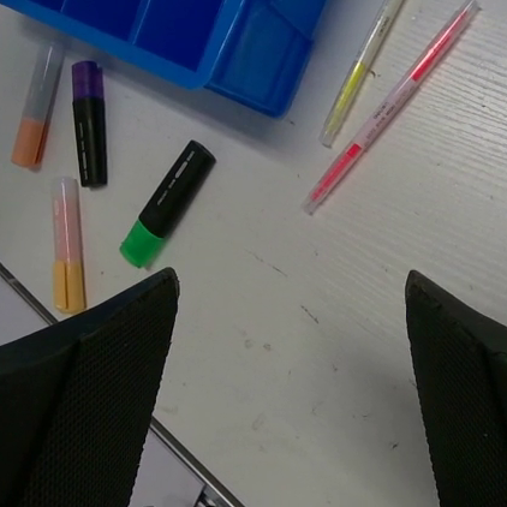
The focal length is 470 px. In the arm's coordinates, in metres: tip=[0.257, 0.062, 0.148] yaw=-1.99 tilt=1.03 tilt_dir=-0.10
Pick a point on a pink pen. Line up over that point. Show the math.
Pink pen: pixel (394, 101)
Spot straight below the gripper: (410, 271)
Error right in the picture ≈ -0.006 m
Error up in the picture ≈ 0.098 m
Picture right, in the arm's axes = (cos(yaw), sin(yaw)) = (cos(-1.99), sin(-1.99)) = (-0.407, -0.913)
Picture up, in the arm's axes = (-sin(yaw), cos(yaw)) = (0.913, -0.407)
Move = error right × picture right + error up × picture up = -0.006 × (-0.407, -0.913) + 0.098 × (0.913, -0.407) = (0.092, -0.034) m
Target = tip + move = (0.257, 0.062) + (0.092, -0.034) = (0.349, 0.028) m
Distance to move = √(0.092² + (-0.034)²) = 0.098 m
Lined up before moving (within 0.02 m)? 0.098 ≥ 0.02, so no
